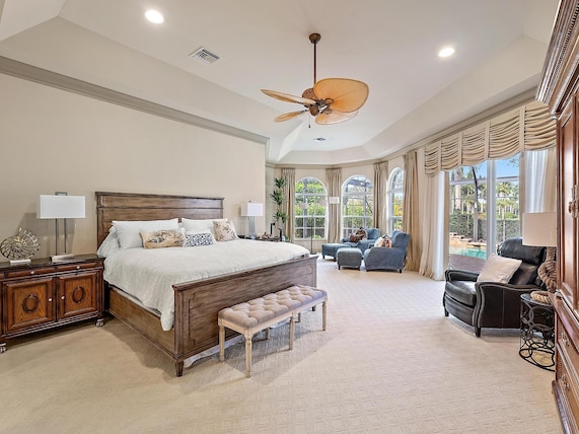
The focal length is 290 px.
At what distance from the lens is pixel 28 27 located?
2.96 meters

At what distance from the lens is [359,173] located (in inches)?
348

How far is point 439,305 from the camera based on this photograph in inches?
166

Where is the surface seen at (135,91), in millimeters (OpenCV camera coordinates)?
(-2194, -1780, 4078)

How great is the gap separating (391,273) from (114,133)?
19.2 feet

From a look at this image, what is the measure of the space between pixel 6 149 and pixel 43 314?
192 cm

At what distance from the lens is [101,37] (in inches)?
129

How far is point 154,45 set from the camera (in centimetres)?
340

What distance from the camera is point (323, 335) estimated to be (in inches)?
127

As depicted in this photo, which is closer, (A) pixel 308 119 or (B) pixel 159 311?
(B) pixel 159 311

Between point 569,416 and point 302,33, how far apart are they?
3763mm

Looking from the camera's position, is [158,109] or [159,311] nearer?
[159,311]

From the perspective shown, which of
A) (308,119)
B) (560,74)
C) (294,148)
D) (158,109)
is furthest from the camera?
(294,148)

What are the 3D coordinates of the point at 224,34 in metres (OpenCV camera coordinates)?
(-0.72, -2.00, 3.17)

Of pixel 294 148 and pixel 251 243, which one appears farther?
pixel 294 148

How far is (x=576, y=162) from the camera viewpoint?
5.16ft

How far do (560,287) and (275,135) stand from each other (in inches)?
212

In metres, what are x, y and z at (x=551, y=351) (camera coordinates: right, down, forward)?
(2.53, 1.30, 2.85)

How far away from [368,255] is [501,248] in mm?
3064

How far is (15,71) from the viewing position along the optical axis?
327cm

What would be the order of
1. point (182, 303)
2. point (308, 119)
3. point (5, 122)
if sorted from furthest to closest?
point (308, 119) > point (5, 122) > point (182, 303)

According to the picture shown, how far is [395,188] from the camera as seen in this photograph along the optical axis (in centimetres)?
786

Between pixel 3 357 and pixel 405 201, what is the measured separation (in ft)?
23.3
